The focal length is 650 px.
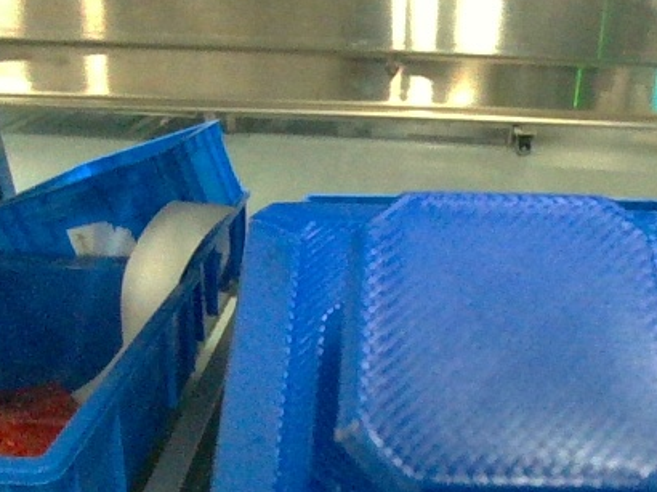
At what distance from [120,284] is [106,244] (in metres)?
0.09

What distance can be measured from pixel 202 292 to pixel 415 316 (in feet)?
3.30

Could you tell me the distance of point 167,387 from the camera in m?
0.88

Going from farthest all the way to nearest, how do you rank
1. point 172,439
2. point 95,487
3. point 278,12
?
1. point 172,439
2. point 95,487
3. point 278,12

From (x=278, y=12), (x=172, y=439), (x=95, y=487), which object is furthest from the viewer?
(x=172, y=439)

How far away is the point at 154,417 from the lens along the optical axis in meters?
0.82

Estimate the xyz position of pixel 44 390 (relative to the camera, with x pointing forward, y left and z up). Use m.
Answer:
(0.920, 0.394, -0.202)

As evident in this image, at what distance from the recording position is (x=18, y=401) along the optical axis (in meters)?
0.87

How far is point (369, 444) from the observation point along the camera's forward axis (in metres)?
0.06

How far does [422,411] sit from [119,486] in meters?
0.70

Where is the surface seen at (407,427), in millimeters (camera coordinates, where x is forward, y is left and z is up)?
(63, -8, -18)

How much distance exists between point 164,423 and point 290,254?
0.85m

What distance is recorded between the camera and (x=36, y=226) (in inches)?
40.82

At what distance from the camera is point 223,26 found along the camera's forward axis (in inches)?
12.53

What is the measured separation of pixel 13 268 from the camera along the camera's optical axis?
993 millimetres

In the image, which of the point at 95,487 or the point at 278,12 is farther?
the point at 95,487

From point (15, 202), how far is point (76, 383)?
0.29m

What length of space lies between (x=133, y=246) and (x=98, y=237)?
0.182 ft

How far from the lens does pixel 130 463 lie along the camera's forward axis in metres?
0.72

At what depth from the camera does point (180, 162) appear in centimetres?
107.6

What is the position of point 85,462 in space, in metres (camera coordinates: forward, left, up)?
(0.598, 0.221, -0.199)
